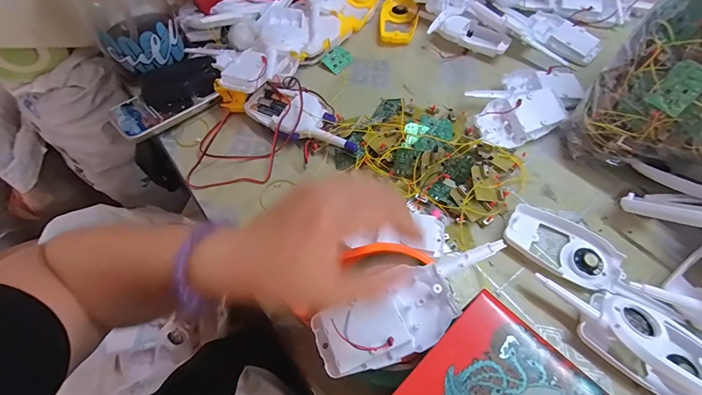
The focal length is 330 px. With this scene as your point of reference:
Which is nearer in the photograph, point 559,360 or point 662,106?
point 559,360

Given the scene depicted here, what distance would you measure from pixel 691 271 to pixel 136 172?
984mm

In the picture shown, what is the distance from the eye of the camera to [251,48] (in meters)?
0.469

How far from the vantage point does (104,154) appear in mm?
728

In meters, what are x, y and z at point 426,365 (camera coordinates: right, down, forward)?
(0.051, 0.112, 0.224)

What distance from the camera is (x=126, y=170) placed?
2.596 feet

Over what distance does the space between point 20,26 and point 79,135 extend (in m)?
0.211

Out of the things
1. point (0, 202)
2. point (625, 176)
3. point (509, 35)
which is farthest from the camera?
point (0, 202)

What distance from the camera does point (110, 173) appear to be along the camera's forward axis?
77.9 cm

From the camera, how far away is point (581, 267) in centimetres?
34.2

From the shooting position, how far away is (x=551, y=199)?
38.6cm

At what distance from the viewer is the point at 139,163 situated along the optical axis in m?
0.731

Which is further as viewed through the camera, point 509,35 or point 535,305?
point 509,35

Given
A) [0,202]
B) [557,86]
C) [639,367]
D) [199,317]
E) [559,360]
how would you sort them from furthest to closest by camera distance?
1. [0,202]
2. [199,317]
3. [557,86]
4. [639,367]
5. [559,360]

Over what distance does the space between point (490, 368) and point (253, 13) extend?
526 mm

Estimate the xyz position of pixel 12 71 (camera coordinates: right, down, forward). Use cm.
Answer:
(-57.8, -21.4, 57.0)

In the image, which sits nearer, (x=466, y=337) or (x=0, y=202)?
(x=466, y=337)

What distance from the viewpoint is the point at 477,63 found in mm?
491

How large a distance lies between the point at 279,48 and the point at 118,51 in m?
0.218

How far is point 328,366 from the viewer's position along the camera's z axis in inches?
9.89

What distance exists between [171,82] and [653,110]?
1.833 ft

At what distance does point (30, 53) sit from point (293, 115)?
1.635 ft

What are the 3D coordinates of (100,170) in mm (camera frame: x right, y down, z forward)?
(-572, -62, 764)
